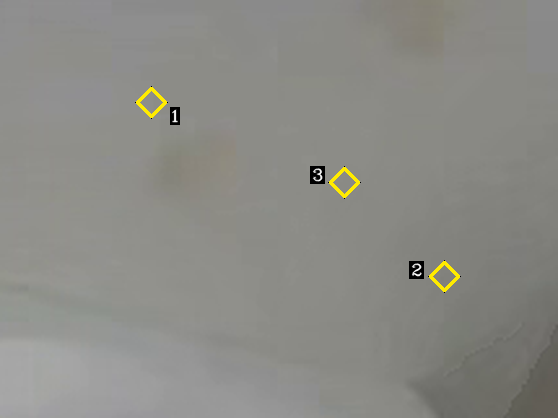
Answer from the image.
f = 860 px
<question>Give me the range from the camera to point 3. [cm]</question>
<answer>From the lens, point 3 is about 78.3cm away.</answer>
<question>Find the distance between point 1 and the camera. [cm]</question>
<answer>The camera is separated from point 1 by 74.9cm.</answer>
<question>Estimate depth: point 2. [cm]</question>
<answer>The range from the camera to point 2 is 80.9cm.</answer>
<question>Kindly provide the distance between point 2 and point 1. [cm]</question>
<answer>Measured point to point, point 2 and point 1 are 31.3cm apart.</answer>
